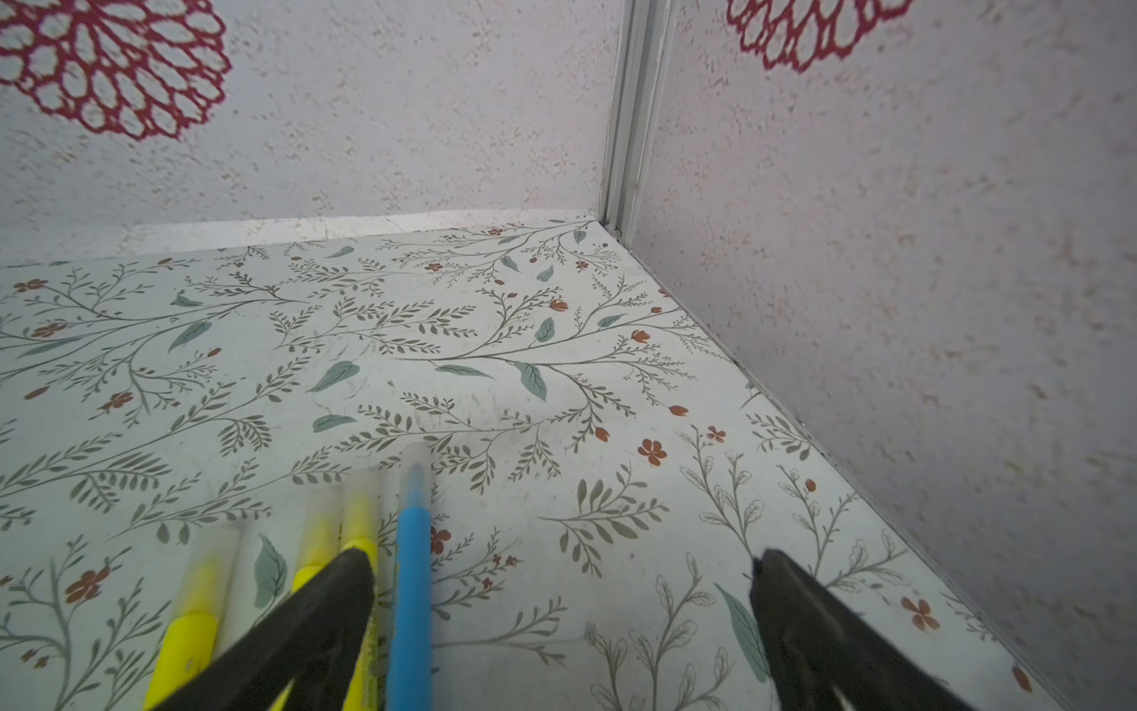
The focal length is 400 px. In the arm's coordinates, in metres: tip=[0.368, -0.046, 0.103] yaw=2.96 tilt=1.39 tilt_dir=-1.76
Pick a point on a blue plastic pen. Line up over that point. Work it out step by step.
Blue plastic pen: at (408, 672)
Going straight down, the gripper lands at: (555, 700)
Error right in the picture ≈ -0.054 m
Error up in the picture ≈ 0.002 m
Picture right, in the arm's axes = (cos(yaw), sin(yaw)) = (cos(2.96), sin(2.96)) = (-0.984, 0.181)
Picture up, in the arm's axes = (-sin(yaw), cos(yaw)) = (-0.181, -0.984)
Move = error right * picture right + error up * picture up = -0.054 * (-0.984, 0.181) + 0.002 * (-0.181, -0.984) = (0.053, -0.012) m
Target = tip + move = (0.368, -0.046) + (0.053, -0.012) = (0.421, -0.058) m
Distance to move = sqrt(0.053^2 + (-0.012)^2) = 0.054 m
Lined up already (within 0.02 m)? 0.054 >= 0.02, so no
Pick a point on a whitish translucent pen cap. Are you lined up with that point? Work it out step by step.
Whitish translucent pen cap: at (203, 588)
Going straight down, the gripper lands at: (555, 700)
Error right in the picture ≈ -0.144 m
Error up in the picture ≈ 0.026 m
Picture right, in the arm's axes = (cos(yaw), sin(yaw)) = (cos(2.96), sin(2.96)) = (-0.984, 0.181)
Picture up, in the arm's axes = (-sin(yaw), cos(yaw)) = (-0.181, -0.984)
Move = error right * picture right + error up * picture up = -0.144 * (-0.984, 0.181) + 0.026 * (-0.181, -0.984) = (0.137, -0.052) m
Target = tip + move = (0.368, -0.046) + (0.137, -0.052) = (0.505, -0.098) m
Distance to move = sqrt(0.137^2 + (-0.052)^2) = 0.147 m
Lined up (within 0.02 m)? 0.147 >= 0.02, so no
